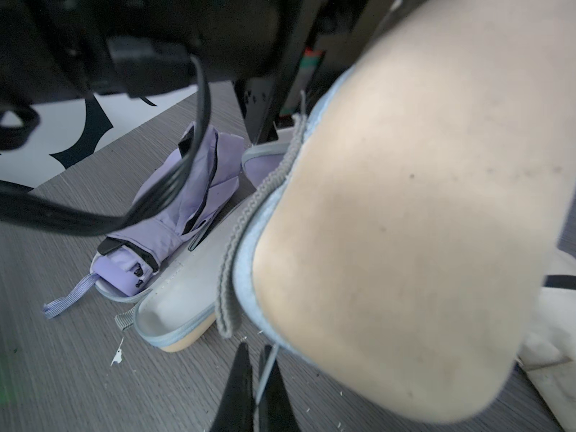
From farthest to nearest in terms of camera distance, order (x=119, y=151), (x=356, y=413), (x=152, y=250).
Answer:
(x=119, y=151)
(x=152, y=250)
(x=356, y=413)

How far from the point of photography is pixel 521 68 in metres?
0.075

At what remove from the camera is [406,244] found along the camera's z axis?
6.5 cm

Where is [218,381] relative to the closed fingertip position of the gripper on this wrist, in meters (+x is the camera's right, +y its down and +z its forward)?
(-0.044, 0.067, 0.085)

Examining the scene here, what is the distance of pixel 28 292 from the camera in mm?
232

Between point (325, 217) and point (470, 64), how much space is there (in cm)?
5.9

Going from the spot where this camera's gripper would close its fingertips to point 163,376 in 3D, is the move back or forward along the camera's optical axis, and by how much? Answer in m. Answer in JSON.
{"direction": "forward", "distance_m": 0.089}

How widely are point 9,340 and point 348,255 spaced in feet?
1.086

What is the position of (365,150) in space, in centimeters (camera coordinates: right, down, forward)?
(2.1, -1.7, 7.0)

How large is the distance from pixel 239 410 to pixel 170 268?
0.184 m

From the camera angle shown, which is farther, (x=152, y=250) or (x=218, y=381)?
(x=152, y=250)

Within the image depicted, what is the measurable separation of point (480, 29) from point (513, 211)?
0.050 metres

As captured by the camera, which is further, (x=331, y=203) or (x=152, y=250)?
(x=152, y=250)

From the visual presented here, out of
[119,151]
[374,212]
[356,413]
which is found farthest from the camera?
[119,151]

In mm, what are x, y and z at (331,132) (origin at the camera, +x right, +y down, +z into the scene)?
(12, -23, 73)

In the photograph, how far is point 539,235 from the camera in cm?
6.8

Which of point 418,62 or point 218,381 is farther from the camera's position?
point 218,381

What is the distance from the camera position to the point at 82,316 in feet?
0.699

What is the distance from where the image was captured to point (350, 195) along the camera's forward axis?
0.067 m

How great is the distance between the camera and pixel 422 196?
0.221 ft

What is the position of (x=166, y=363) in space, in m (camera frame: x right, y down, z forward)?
(-0.100, 0.112, 0.188)

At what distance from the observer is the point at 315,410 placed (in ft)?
0.551

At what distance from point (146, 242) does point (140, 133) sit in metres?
0.283

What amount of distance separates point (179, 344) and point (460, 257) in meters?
0.163

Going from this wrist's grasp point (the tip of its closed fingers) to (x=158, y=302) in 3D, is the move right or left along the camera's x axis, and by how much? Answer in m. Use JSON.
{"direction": "left", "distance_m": 0.103}

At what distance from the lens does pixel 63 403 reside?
0.174 m

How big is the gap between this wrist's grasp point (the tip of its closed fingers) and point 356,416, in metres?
0.116
